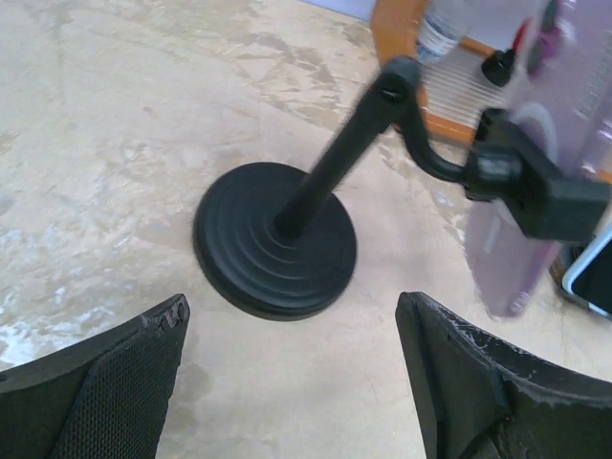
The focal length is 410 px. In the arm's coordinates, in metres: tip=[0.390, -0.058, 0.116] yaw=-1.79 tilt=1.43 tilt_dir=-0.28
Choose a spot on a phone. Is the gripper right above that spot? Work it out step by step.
Phone: at (561, 143)
Where the gripper would land: (232, 373)
Gap right in the image ≈ 0.083 m
Gap up in the image ≈ 0.056 m
Image right, in the arm's axes = (cos(yaw), sin(yaw)) = (cos(-1.79), sin(-1.79)) = (-0.217, -0.976)
Image up, in the arm's axes = (-sin(yaw), cos(yaw)) = (0.976, -0.217)
Move = gap right * image right + gap up * image up = 0.083 * (-0.217, -0.976) + 0.056 * (0.976, -0.217) = (0.037, -0.093) m
Target = tip + move = (0.390, -0.058) + (0.037, -0.093) = (0.427, -0.151) m
Length of the move = sqrt(0.037^2 + (-0.093)^2) = 0.100 m
Lined up (within 0.02 m)? 0.100 >= 0.02, so no
